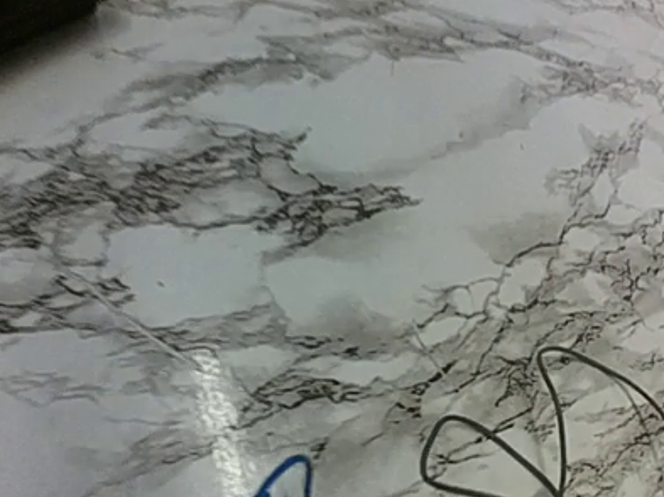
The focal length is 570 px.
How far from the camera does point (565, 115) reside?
0.304 metres

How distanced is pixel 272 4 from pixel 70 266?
194 millimetres

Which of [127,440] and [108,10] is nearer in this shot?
[127,440]

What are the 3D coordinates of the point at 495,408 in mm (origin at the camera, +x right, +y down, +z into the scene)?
(57, 57, 190)

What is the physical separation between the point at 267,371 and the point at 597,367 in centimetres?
12.9

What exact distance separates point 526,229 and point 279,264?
0.112 meters

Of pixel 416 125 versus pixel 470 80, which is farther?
pixel 470 80

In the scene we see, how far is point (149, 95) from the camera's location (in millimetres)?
241

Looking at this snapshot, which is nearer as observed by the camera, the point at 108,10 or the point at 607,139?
the point at 108,10

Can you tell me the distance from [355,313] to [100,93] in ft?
0.490

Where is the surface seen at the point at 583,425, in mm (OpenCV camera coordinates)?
(93, 67, 192)

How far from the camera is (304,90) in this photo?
0.866ft

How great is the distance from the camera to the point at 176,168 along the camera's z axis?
0.726 ft

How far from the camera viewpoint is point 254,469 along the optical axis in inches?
6.38

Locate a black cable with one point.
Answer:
(585, 360)

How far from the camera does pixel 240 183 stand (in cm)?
22.4

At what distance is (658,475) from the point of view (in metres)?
0.184

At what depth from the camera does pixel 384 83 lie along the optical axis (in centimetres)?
28.1
